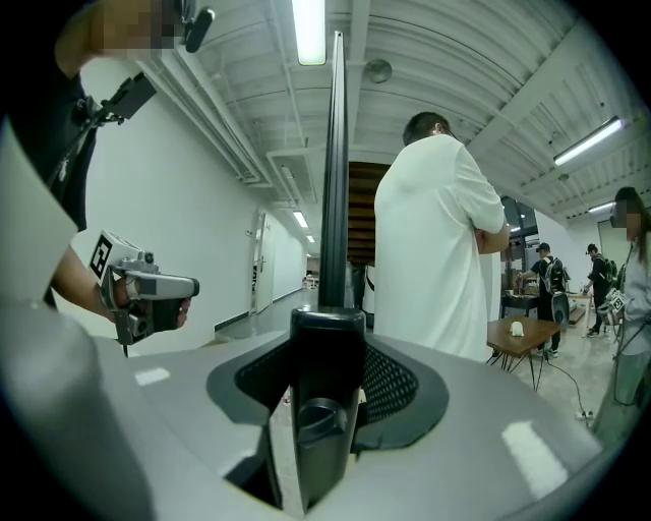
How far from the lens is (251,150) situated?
158.4 cm

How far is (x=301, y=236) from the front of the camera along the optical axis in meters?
4.337

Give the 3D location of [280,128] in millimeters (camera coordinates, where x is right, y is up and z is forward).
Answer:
(-606, 1677, 1587)

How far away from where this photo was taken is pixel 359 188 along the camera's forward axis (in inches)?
98.38

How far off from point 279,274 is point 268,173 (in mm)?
2591

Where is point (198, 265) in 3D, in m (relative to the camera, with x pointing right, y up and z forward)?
(-1.631, -0.085, 1.616)

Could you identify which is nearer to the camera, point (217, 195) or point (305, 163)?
point (217, 195)

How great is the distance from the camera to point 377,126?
1.492 m

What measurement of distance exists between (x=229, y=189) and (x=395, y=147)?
8.338ft

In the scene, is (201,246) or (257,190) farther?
(257,190)

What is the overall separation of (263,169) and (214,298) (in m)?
2.046

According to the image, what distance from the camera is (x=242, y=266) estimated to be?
2595 millimetres

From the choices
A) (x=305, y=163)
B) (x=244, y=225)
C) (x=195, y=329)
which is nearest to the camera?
(x=195, y=329)

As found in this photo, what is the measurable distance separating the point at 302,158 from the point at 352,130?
92.2cm

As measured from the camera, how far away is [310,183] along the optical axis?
8.432ft

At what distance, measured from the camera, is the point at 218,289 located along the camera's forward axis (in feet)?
6.514

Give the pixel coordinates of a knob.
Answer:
(327, 413)

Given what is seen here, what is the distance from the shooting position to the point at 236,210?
7.530 ft
